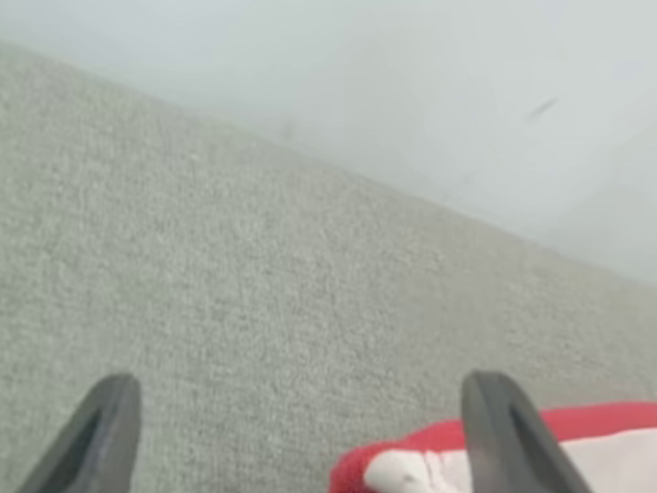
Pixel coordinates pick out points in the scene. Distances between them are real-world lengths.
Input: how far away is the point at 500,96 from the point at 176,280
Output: 29.5 cm
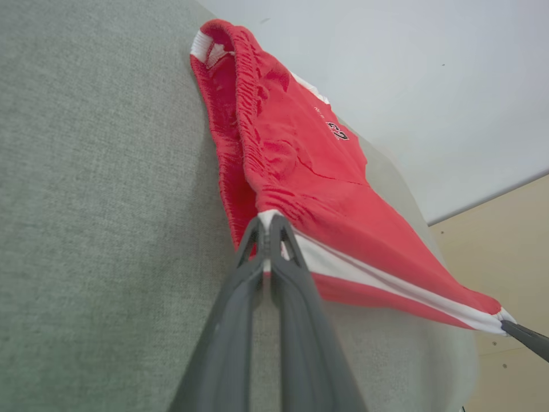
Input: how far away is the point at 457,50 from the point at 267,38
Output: 44.9 cm
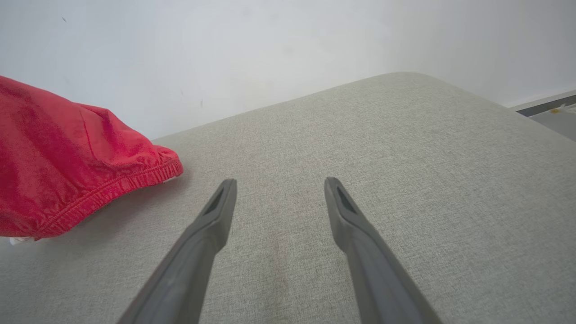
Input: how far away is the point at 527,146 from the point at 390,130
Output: 13.0 cm
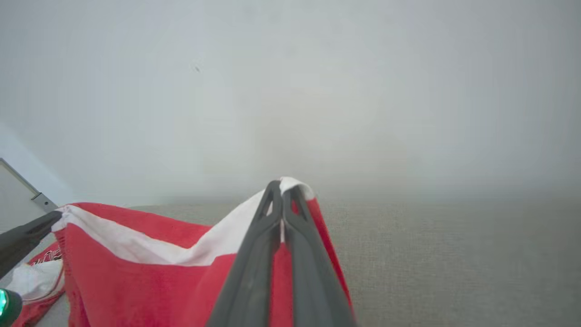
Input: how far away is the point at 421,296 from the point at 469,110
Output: 29.1 cm
